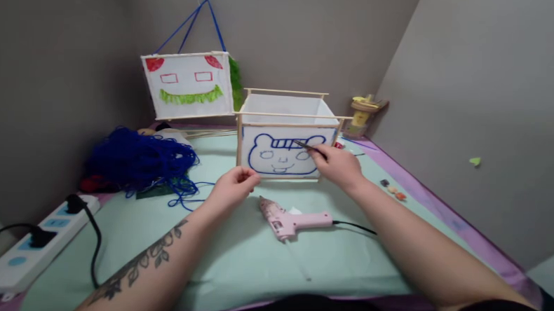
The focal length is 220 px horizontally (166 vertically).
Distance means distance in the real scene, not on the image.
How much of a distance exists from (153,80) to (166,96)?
5.4 centimetres

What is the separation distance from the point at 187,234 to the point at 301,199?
25.6 centimetres

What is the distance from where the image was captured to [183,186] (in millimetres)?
473

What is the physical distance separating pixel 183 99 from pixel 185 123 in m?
0.291

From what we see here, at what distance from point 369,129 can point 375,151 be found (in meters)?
0.114

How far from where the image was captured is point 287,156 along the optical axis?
485mm

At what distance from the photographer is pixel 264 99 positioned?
1.877ft

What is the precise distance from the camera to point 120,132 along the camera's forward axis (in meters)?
0.453

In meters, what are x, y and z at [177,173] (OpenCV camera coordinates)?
(-0.224, 0.050, 0.496)

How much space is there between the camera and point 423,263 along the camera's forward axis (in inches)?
13.30

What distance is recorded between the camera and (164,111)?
0.503 metres

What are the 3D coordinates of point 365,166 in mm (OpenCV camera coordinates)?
(247, 36, 656)

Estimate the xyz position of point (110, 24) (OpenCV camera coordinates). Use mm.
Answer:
(-422, -439, 462)

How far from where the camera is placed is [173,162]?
51.9 cm

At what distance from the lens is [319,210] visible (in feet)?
1.607

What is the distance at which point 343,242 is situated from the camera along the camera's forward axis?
0.427 m
